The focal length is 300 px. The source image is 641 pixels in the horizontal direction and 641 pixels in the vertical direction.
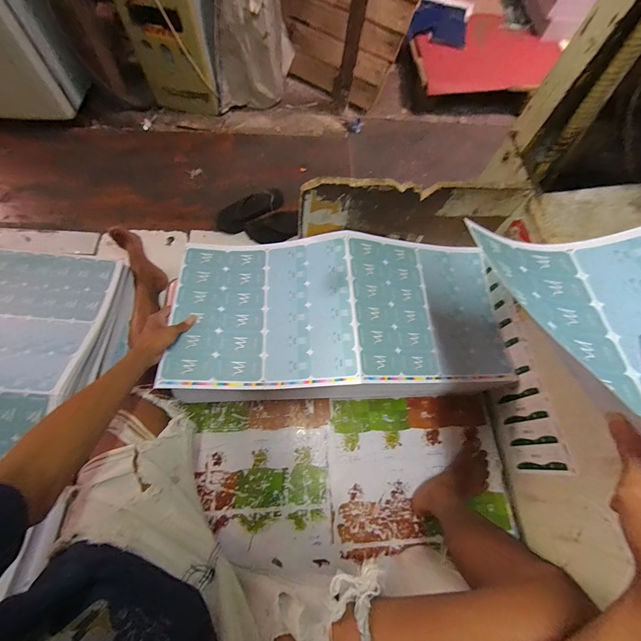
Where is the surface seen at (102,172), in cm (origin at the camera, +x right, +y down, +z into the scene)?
(-85.3, -57.9, 116.9)

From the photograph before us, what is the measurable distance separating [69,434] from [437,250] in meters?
0.82

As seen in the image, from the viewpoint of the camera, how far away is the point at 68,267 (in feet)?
2.81

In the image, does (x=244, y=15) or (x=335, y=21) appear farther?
(x=335, y=21)

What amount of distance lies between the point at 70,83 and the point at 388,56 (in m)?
1.23

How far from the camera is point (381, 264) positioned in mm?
724

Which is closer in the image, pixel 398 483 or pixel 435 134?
pixel 398 483

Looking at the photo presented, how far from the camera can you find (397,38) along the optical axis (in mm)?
1231

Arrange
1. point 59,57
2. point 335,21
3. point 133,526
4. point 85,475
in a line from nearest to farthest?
1. point 133,526
2. point 85,475
3. point 59,57
4. point 335,21

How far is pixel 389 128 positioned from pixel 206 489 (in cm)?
154.5

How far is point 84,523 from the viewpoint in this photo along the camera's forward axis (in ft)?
1.31

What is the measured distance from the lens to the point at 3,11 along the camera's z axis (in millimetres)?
901

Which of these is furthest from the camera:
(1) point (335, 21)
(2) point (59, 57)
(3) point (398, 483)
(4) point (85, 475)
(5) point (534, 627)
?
(1) point (335, 21)

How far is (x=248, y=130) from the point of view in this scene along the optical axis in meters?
1.29

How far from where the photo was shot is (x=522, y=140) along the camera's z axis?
674 mm

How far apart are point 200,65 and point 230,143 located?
0.29 m

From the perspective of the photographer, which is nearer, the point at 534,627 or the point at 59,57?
the point at 534,627

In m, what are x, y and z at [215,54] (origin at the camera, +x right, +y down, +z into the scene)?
(-0.405, -1.027, 1.154)

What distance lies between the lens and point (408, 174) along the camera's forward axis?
4.189 ft

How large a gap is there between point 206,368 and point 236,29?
1.25 meters

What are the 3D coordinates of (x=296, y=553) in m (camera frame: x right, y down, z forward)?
(-0.052, 0.506, 0.649)

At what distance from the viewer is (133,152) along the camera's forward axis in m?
1.16

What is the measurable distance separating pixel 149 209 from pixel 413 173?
108.4cm
